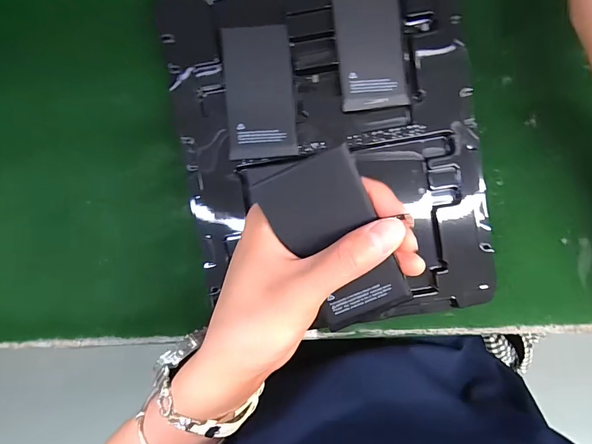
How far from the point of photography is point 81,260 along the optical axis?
1.047 feet

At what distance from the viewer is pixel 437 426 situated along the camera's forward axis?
0.233 m

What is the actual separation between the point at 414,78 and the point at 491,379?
0.274 metres

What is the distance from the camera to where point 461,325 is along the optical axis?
0.984 ft

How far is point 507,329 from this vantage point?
0.986 feet

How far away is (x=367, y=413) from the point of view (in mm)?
240

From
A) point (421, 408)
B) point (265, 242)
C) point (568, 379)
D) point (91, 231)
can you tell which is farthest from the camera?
point (568, 379)

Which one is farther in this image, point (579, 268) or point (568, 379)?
point (568, 379)

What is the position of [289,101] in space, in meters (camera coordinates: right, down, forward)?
(-0.004, -0.089, 0.271)

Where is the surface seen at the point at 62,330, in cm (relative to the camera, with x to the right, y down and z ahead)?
(-20.0, 9.3, 32.4)

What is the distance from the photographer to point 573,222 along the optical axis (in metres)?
0.288

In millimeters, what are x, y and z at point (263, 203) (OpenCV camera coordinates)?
(-15, -9, 175)

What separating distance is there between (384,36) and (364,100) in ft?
0.162

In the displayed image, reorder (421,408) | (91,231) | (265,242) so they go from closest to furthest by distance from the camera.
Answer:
(265,242), (421,408), (91,231)

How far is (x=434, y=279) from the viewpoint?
274mm

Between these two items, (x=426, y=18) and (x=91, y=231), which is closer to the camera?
(x=426, y=18)

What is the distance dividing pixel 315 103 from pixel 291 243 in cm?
13.5

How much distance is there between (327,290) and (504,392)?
26.5cm

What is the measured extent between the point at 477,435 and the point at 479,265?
0.373 feet

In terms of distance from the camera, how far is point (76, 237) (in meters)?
0.317

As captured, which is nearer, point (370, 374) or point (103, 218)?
point (370, 374)

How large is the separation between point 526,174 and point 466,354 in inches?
6.74

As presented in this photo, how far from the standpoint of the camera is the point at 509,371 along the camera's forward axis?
33.5 centimetres
